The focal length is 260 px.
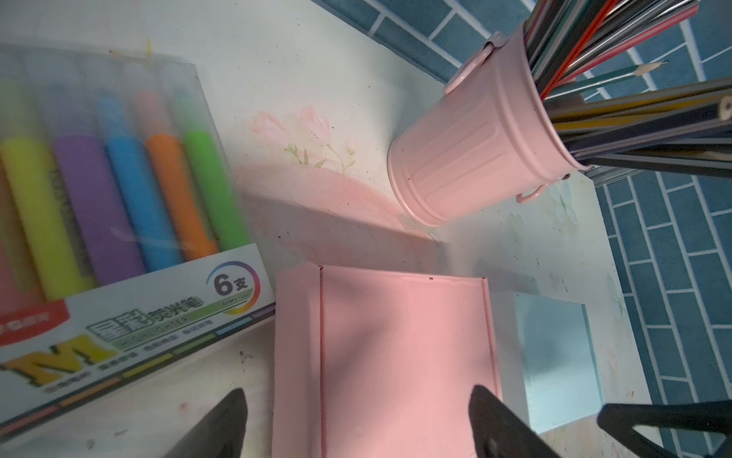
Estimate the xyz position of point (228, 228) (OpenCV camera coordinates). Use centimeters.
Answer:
(-6.9, -1.1, 13.8)

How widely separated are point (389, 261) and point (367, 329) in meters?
0.10

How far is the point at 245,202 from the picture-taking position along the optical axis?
160mm

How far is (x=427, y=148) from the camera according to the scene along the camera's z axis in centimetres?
19.6

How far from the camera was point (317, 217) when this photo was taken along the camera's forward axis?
0.609 feet

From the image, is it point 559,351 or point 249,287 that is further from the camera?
point 559,351

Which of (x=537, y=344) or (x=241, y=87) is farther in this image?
(x=537, y=344)

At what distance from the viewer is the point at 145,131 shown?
0.13 m

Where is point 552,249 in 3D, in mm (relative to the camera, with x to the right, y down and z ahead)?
(299, -1, 391)

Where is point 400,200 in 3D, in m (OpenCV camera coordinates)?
(0.040, -0.041, 0.231)

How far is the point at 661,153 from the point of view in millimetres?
135

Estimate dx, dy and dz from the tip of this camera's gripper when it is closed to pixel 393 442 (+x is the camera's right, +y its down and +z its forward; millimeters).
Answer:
(18, 33, 26)

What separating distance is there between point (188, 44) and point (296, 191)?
10.7cm

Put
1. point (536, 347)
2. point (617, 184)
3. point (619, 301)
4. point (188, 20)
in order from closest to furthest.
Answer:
1. point (188, 20)
2. point (536, 347)
3. point (619, 301)
4. point (617, 184)

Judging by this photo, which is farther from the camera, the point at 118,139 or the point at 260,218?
the point at 260,218

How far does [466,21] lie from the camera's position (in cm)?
28.7

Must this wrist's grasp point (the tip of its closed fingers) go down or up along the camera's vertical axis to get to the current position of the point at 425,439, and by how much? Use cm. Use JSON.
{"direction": "down", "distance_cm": 3.9}

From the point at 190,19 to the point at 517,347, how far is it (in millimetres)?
327

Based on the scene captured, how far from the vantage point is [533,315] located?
0.23 m

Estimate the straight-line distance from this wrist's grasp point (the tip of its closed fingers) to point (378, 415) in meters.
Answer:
0.03

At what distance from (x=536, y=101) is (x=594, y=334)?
1.461 feet

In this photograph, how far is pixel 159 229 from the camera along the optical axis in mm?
122

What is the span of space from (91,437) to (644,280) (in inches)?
34.10

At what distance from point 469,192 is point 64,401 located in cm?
23.3

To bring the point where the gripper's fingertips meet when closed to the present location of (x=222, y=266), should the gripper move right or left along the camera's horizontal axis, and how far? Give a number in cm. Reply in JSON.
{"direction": "left", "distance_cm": 6.7}

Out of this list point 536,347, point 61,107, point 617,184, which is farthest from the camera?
point 617,184

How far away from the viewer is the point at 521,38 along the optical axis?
14.2 cm
